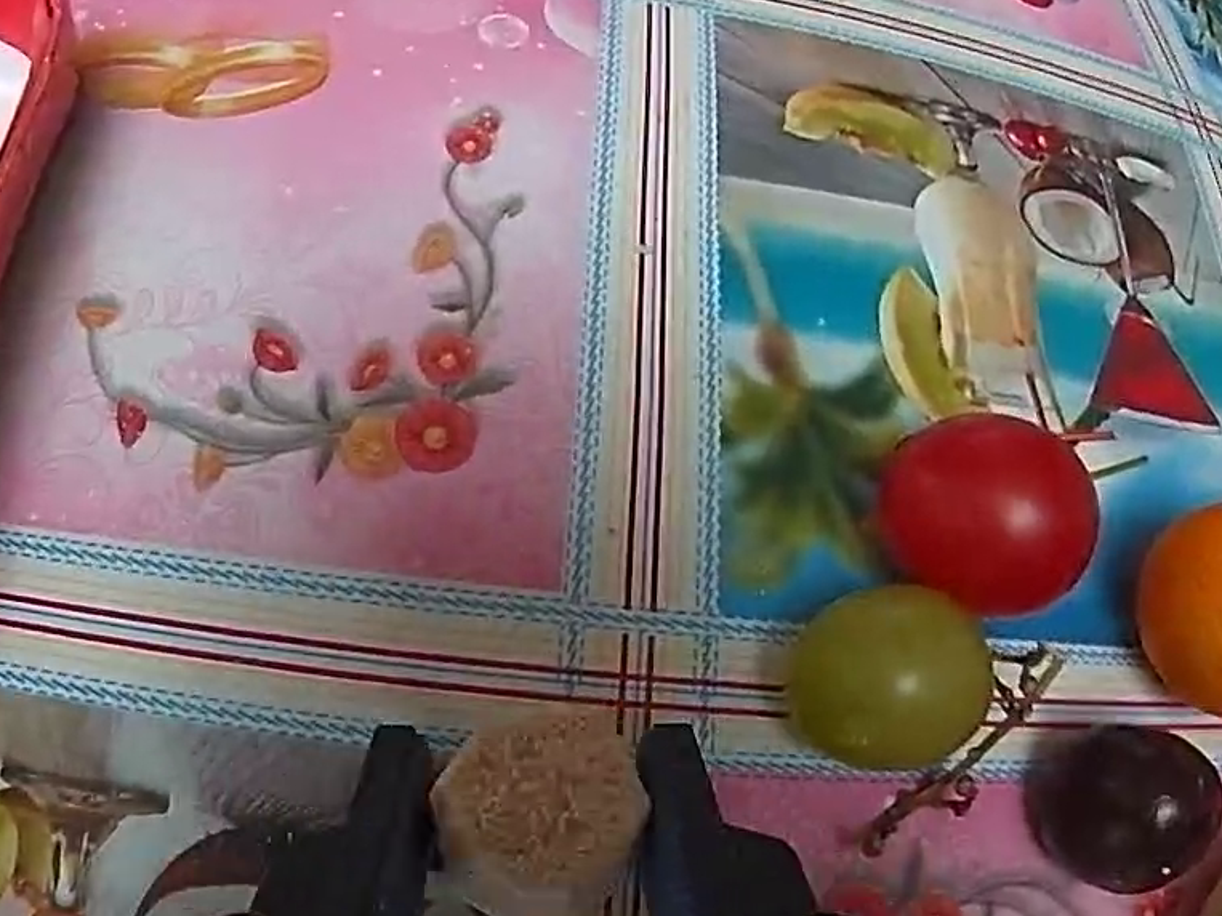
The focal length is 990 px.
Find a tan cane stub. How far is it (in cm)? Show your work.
Pixel: (535, 831)
Edges: (441, 849), (646, 796)
Size in the image = √((646 - 441)² + (849 - 796)²) = 212 px
True size ≈ 2.3 cm
Depth = focal length × true size / size in the image = 990 × 2.3 / 212 = 10.7 cm
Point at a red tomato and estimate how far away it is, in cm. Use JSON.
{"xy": [990, 516], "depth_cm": 12.1}
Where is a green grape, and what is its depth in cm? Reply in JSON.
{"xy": [891, 678], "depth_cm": 11.7}
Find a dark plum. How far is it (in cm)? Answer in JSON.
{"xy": [1129, 801], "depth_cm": 11.2}
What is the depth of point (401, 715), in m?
0.130
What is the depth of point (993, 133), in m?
0.183
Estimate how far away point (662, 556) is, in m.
0.142
